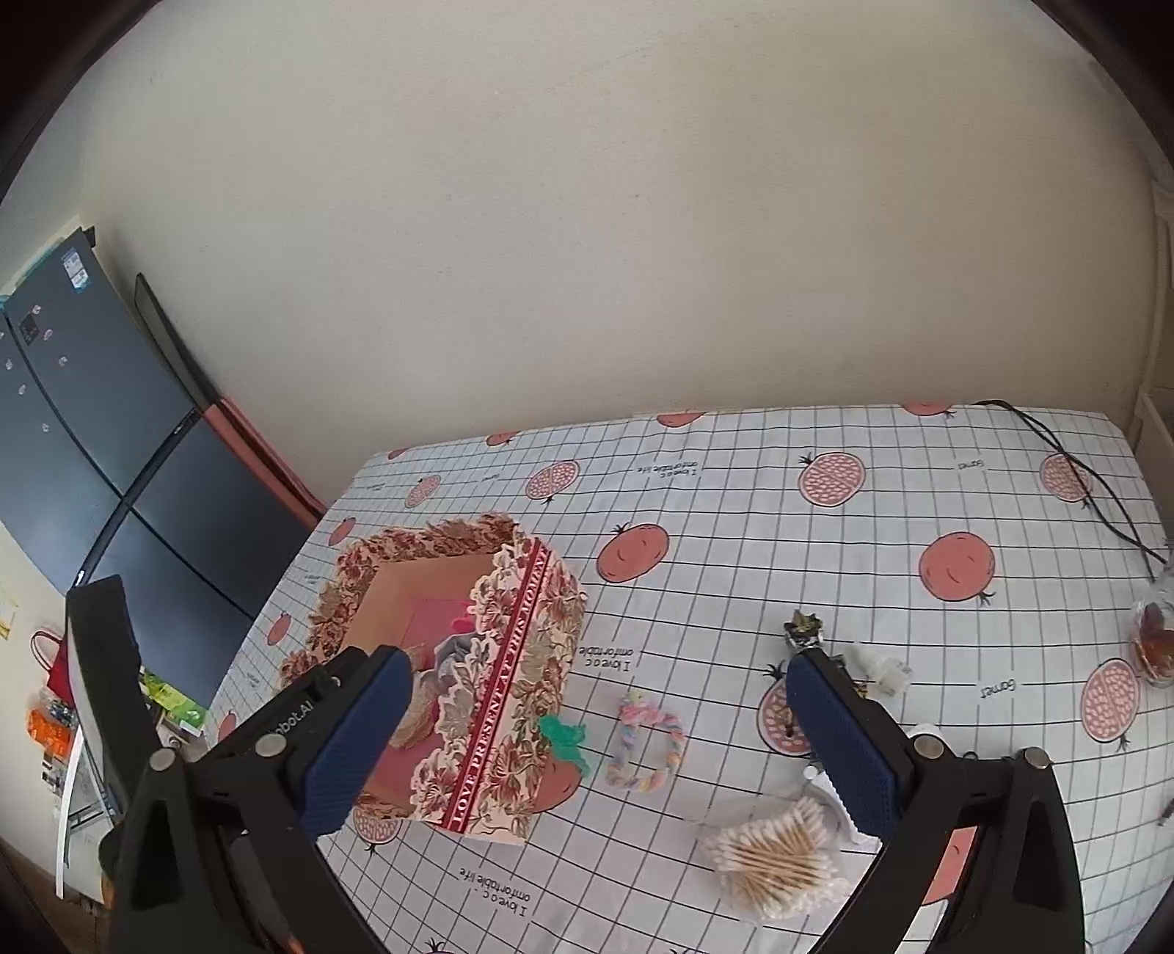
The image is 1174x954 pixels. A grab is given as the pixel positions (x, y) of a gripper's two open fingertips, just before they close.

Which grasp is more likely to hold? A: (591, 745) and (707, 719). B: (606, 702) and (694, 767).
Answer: B

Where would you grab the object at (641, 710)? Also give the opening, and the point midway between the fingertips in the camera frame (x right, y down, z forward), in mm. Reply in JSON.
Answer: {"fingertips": [[637, 742], [653, 693]], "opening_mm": 39, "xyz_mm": [36, 145, 306]}

